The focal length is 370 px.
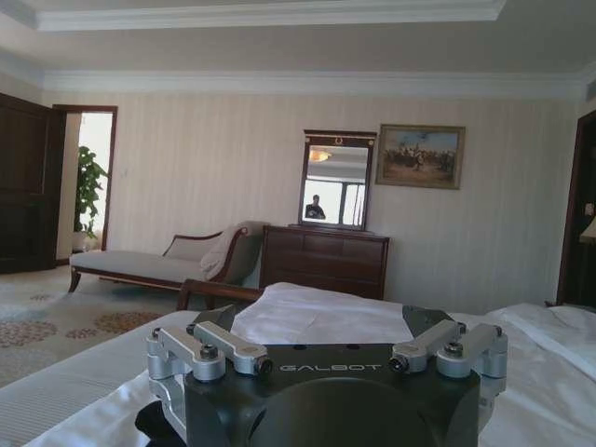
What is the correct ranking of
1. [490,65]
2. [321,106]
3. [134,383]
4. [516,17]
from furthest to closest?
[321,106]
[490,65]
[516,17]
[134,383]

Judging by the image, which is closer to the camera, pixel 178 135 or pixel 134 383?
pixel 134 383

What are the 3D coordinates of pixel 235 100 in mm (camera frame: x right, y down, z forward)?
(-693, -1391, 3981)

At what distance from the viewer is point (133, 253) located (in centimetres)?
396.8

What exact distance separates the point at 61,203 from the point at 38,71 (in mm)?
1612

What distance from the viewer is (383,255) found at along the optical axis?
319.8cm

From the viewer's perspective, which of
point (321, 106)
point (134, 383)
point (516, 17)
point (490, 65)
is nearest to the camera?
point (134, 383)

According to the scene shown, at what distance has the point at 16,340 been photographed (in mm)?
2370

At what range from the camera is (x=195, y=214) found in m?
4.097

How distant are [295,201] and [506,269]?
2.128 m

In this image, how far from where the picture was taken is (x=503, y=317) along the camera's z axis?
1.661 meters

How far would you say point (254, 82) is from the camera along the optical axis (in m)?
3.926

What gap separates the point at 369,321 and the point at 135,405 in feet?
2.790

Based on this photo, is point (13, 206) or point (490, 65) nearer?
point (490, 65)

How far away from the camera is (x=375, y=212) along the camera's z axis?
3.671m

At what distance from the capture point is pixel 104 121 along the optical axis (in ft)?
14.884

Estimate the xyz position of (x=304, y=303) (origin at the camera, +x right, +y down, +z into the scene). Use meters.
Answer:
(0.021, 0.313, 1.533)

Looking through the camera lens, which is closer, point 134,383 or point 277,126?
point 134,383

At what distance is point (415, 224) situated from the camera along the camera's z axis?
141.30 inches

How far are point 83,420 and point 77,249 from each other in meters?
5.124

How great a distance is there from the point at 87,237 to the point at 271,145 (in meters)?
2.926

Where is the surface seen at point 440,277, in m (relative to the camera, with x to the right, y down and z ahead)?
(1.365, 0.474, 3.544)

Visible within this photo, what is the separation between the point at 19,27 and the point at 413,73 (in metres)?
3.705
